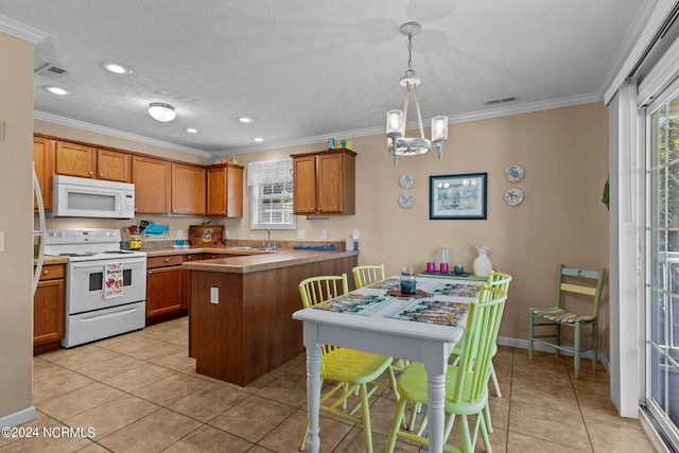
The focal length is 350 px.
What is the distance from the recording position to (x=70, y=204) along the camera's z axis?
3.80 metres

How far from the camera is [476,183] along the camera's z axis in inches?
149

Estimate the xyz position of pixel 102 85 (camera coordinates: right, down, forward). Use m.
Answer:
(-2.09, -1.24, 3.07)

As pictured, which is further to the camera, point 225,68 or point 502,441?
point 225,68

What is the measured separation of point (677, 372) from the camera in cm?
199

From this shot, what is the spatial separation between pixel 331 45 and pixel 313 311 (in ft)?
5.88

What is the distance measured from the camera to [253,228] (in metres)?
5.43

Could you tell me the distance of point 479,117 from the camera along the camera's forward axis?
375cm

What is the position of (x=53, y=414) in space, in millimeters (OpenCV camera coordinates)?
(-1875, 1231, 2289)

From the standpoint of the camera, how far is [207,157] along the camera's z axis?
5.80m

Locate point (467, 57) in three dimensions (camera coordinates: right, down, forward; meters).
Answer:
(0.95, -1.25, 2.58)

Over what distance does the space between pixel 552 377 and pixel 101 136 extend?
5.53m

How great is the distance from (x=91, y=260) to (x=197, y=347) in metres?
1.67

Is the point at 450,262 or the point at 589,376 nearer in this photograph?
the point at 589,376

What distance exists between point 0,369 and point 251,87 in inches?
105

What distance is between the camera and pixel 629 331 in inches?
88.4

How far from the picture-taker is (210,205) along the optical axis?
212 inches

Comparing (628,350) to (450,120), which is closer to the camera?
(628,350)

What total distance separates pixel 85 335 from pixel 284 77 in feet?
10.7

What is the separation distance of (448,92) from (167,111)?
2702 mm

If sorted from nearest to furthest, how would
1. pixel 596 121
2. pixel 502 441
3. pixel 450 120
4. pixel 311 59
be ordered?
pixel 502 441 < pixel 311 59 < pixel 596 121 < pixel 450 120

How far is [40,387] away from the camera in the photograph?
266 centimetres

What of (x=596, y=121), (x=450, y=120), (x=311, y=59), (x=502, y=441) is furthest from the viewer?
(x=450, y=120)
